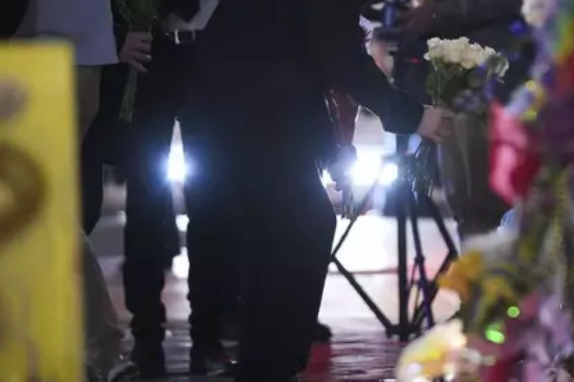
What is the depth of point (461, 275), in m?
11.748
